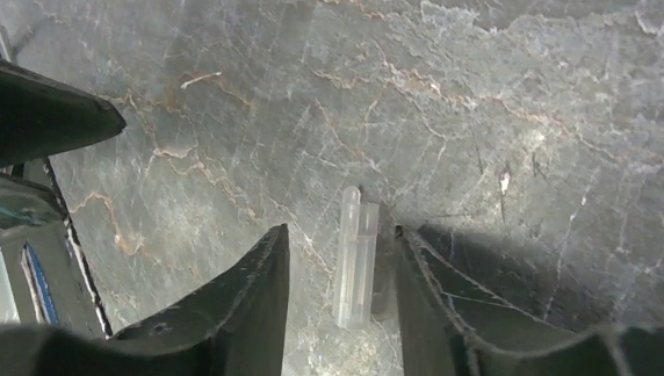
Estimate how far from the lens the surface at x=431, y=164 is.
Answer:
0.148m, roughly.
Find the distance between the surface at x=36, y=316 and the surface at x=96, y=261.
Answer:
That's roughly 0.101m.
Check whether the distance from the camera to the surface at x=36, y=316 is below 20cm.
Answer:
No.
